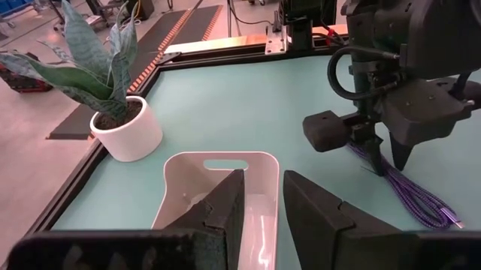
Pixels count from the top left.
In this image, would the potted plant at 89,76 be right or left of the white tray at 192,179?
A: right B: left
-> B: left
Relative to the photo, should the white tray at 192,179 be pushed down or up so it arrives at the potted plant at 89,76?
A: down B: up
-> B: up
